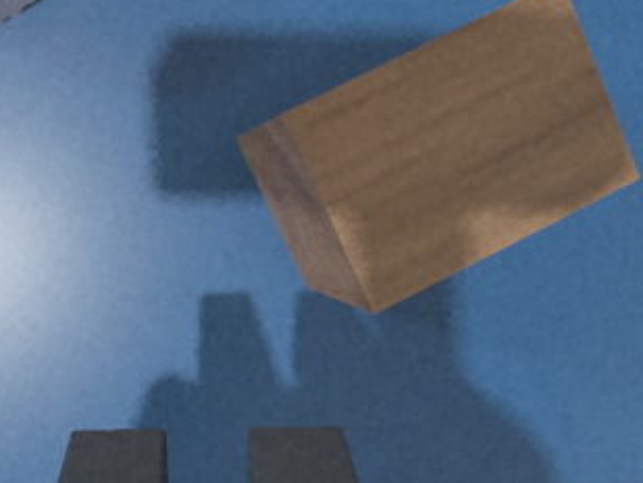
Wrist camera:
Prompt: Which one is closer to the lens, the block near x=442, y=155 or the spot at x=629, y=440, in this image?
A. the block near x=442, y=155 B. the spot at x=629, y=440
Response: A

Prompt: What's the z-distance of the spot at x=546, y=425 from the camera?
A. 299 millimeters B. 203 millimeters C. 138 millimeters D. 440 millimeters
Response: B

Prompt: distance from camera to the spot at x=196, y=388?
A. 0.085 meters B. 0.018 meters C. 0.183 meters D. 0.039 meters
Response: C

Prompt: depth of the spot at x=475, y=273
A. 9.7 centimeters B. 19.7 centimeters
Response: B

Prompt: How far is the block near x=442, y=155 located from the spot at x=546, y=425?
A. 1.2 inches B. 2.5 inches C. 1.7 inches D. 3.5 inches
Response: D

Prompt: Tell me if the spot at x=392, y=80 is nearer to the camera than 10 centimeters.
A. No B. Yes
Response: A

